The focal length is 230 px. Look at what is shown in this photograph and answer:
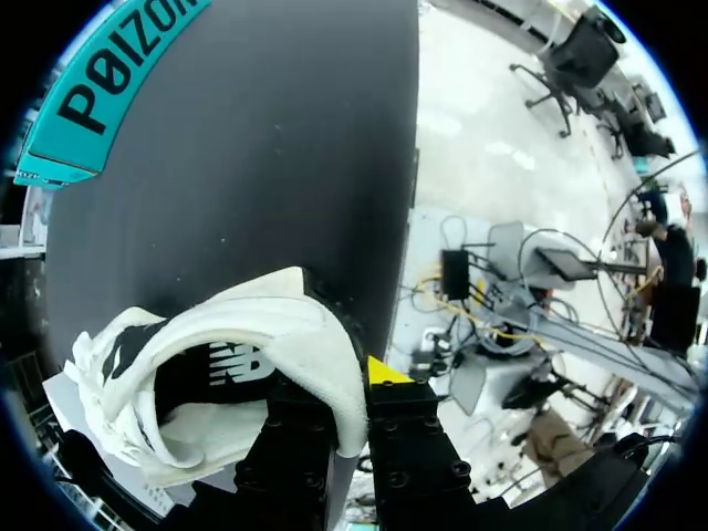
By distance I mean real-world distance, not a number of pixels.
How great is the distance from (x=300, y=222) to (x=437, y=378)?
0.955 meters

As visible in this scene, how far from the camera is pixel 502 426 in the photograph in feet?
3.636

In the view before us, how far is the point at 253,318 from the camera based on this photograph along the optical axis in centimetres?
8.2

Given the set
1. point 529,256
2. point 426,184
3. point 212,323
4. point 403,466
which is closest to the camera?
point 403,466

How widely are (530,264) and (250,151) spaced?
0.857 meters

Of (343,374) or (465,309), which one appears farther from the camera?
(465,309)

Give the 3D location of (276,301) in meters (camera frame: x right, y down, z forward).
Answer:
(-0.032, 0.012, 0.091)

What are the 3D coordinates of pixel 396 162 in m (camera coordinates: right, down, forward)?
(0.035, -0.093, 0.180)

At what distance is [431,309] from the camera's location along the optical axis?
0.860 meters

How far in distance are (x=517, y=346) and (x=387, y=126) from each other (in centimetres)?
91.0

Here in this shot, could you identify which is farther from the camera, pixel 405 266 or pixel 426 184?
pixel 426 184

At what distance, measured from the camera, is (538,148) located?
3.216 feet

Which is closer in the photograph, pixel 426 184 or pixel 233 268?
pixel 233 268

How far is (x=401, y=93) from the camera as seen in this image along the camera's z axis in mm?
175

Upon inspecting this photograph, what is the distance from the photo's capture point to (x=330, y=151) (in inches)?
6.90

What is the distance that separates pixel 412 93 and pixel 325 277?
197mm

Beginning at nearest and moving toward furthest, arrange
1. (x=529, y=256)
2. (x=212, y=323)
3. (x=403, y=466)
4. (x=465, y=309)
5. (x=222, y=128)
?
1. (x=403, y=466)
2. (x=212, y=323)
3. (x=222, y=128)
4. (x=529, y=256)
5. (x=465, y=309)

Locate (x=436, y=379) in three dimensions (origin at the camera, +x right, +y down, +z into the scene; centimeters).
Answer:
(34.3, 45.6, 86.9)

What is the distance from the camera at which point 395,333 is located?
86.5 centimetres

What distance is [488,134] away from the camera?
0.951 m

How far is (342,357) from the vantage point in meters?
0.085

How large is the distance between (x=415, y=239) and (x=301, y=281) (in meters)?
0.786

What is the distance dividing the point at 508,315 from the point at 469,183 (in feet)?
2.062
